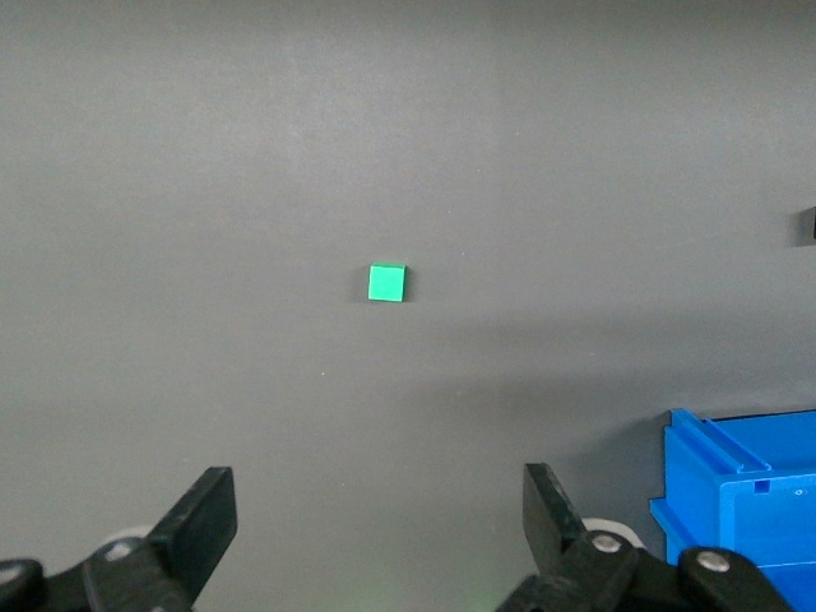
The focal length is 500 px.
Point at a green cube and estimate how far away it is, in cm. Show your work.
Location: (386, 279)
Endpoints: (385, 299), (388, 263)
Apparent span = sqrt((388 - 385)**2 + (299 - 263)**2) = 36 px
Real span ~ 4.0 cm
Depth = focal length * real span / apparent span = 500 * 4.0 / 36 = 55.6 cm
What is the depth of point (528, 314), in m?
0.55
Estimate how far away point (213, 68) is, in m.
0.51
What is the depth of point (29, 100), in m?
0.52
